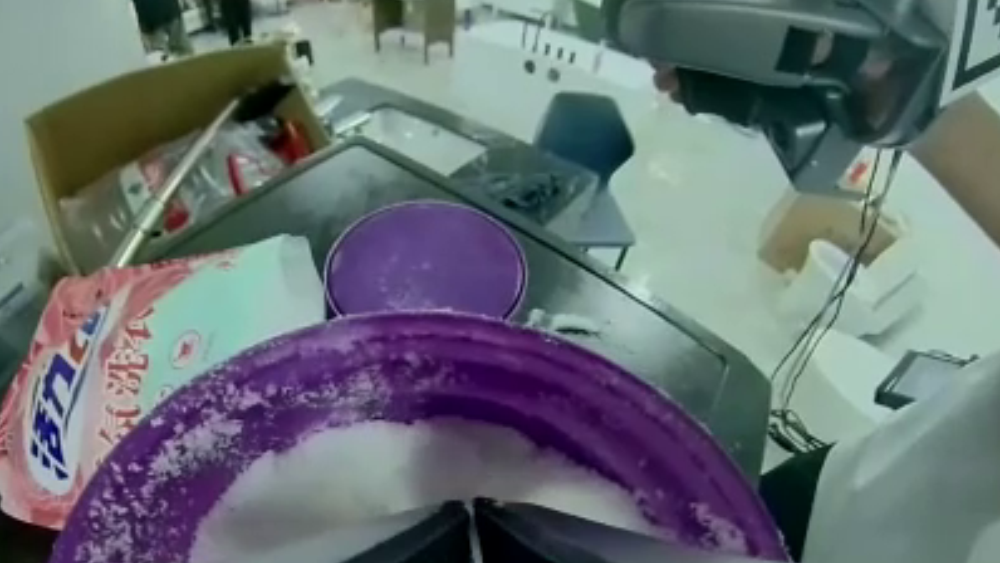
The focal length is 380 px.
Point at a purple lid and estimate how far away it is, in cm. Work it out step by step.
Position in the image: (408, 255)
Opposite edges: (328, 256), (524, 259)
Size in the image = √((524 − 328)² + (259 − 256)²) = 196 px
True size ≈ 17.2 cm
Distance = focal length × true size ÷ size in the image = 380 × 17.2 ÷ 196 = 33.3 cm
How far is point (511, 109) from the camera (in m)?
2.688
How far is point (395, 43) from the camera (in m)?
3.744
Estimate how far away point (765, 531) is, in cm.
8.5
